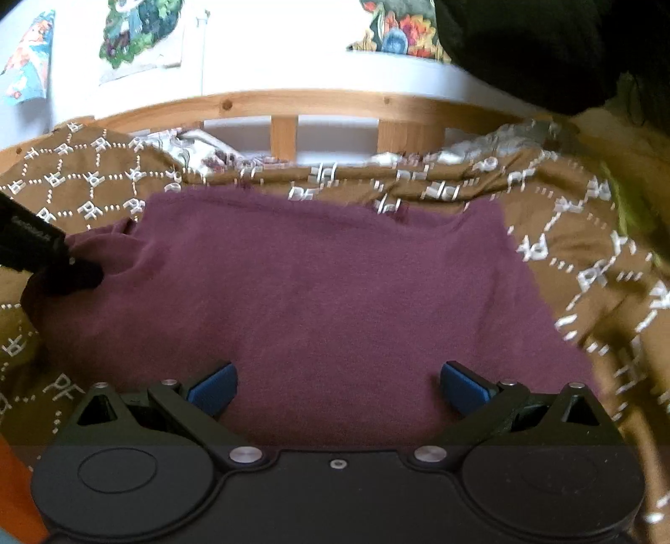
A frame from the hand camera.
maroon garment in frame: YES.
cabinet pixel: No cabinet in view.
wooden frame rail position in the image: (293, 103)
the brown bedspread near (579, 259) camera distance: 21 centimeters.
